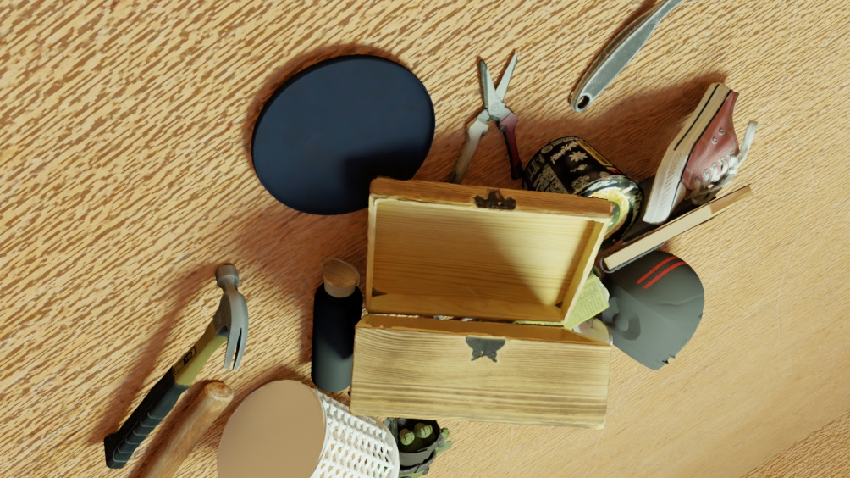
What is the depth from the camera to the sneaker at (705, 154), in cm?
99.3
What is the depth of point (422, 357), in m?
1.109
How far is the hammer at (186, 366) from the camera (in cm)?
93.9
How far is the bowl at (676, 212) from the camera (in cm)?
110.5
